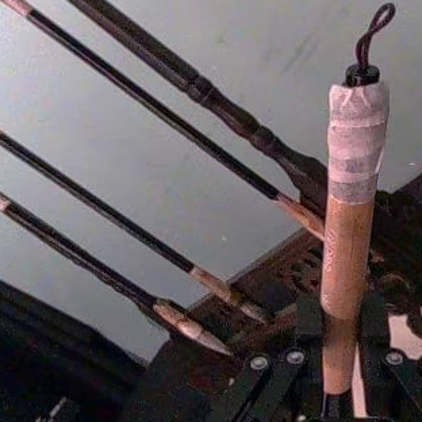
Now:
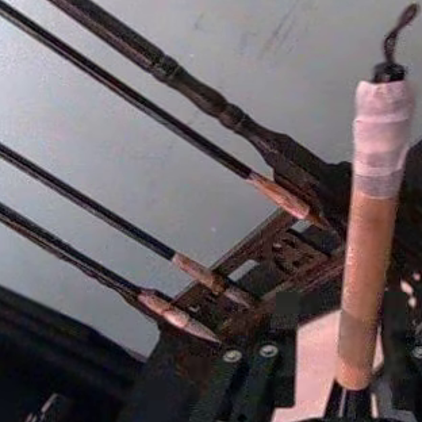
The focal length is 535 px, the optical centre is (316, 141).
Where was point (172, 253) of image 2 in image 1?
[191, 266]
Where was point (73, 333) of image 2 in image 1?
[78, 336]
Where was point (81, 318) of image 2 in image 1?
[87, 321]
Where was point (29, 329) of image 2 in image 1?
[35, 330]
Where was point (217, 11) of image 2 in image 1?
[243, 27]
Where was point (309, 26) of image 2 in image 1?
[333, 46]
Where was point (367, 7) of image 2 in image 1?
[392, 30]
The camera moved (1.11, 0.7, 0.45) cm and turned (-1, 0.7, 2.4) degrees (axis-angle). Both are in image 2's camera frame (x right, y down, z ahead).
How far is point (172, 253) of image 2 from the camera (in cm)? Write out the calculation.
In image 1: (191, 266)
Lens distortion: small
Corrected for the turn = (191, 266) rotated by (1, -0.7, -2.4) degrees = (190, 262)
Parallax in x = 190 − 172 = 18 px
Pixels from centre = 190 − 316 = -126 px
Depth = (focal length × move right − pixels from centre × move ahead) ÷ parallax = (535 × 1.11 − (-126) × 0.45) ÷ 18 = (593.85 − (-56.7)) ÷ 18 = 650.55 ÷ 18 = 36.1 cm
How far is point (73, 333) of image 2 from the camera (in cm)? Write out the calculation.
In image 1: (78, 336)
Lens distortion: small
Corrected for the turn = (78, 336) rotated by (1, -0.7, -2.4) degrees = (80, 336)
Parallax in x = 80 − 73 = 7 px, too small to triangulate
Estimated depth ≈ 101.0 cm
